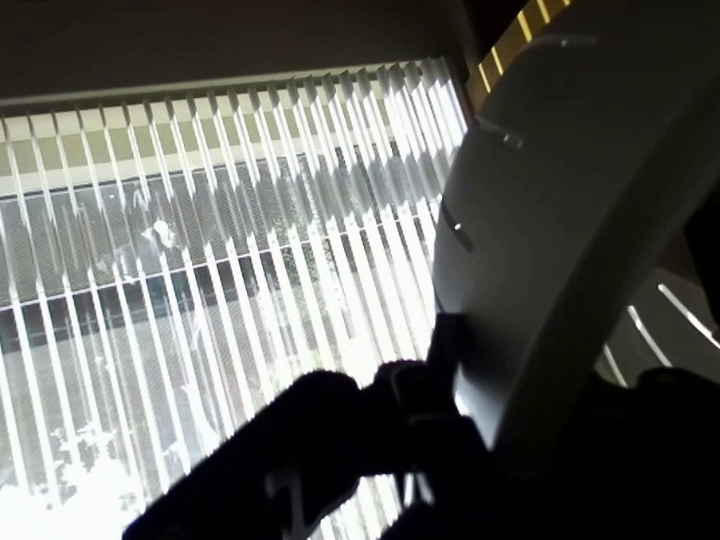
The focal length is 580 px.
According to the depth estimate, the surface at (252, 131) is 662mm from the camera.
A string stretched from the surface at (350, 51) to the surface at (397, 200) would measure 182mm.
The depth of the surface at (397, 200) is 704mm.
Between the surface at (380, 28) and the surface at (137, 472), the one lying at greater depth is the surface at (380, 28).
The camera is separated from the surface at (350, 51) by 688mm.
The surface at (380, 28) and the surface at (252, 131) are 205mm apart.
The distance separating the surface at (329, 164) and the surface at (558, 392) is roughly 604mm.
